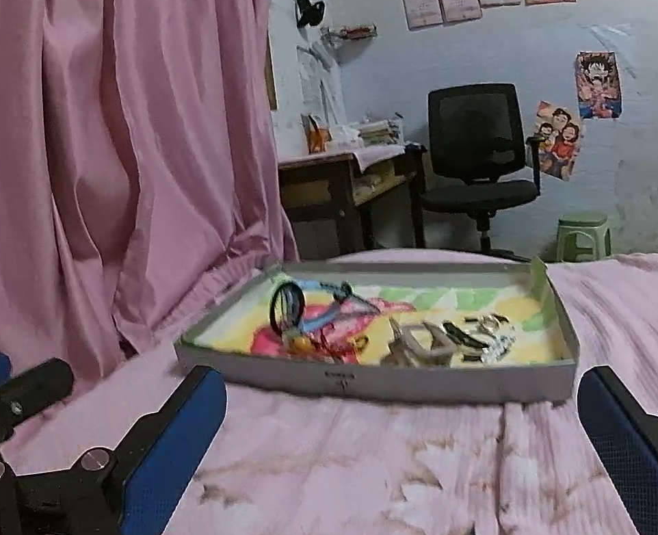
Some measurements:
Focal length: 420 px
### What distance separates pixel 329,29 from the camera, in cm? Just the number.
202

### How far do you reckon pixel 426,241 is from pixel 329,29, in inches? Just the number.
51

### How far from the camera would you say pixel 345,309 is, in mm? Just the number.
483

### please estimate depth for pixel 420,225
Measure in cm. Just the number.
217

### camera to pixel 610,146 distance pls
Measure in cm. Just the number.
175

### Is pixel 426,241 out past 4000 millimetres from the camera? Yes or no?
no

